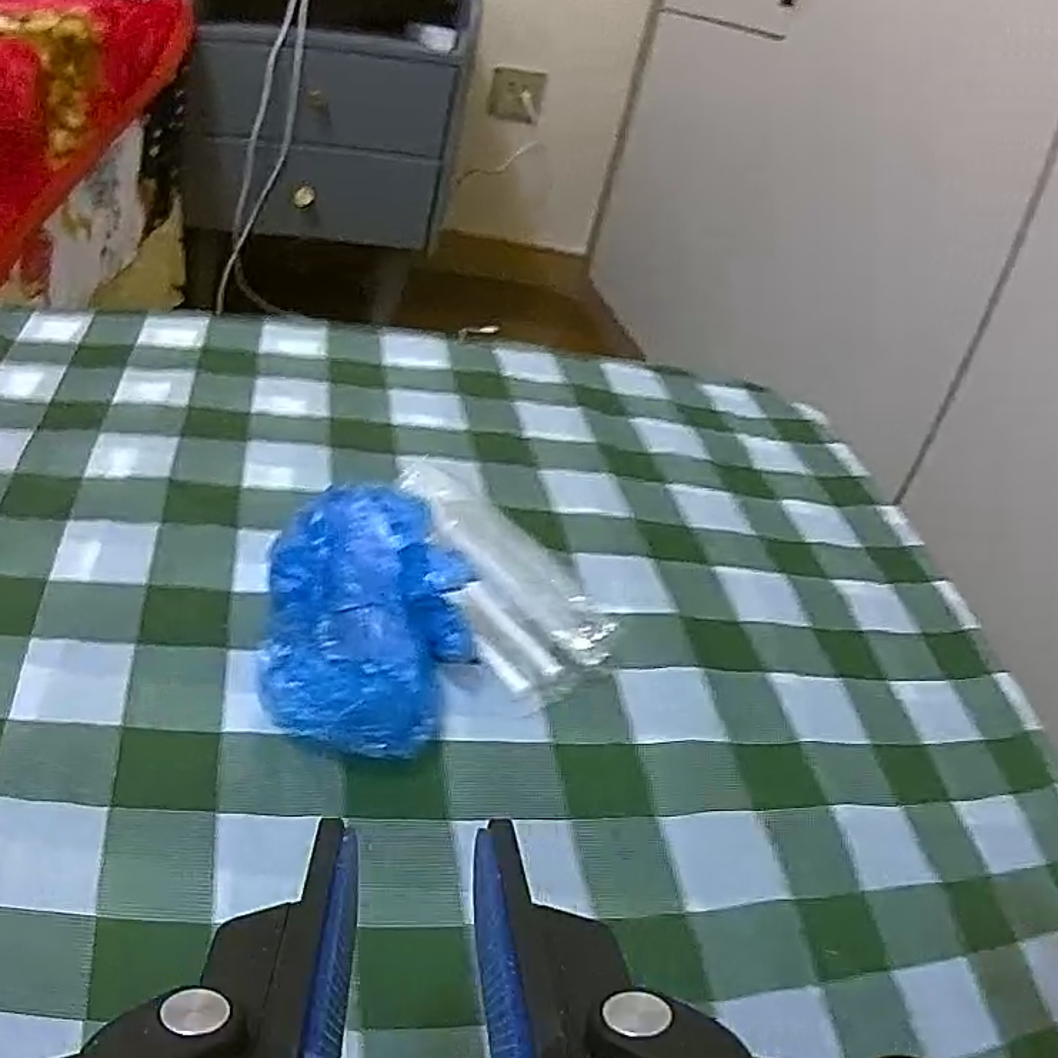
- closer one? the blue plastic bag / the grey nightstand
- the blue plastic bag
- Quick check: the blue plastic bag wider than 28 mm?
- yes
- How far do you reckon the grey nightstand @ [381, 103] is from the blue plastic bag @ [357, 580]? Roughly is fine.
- around 894 mm
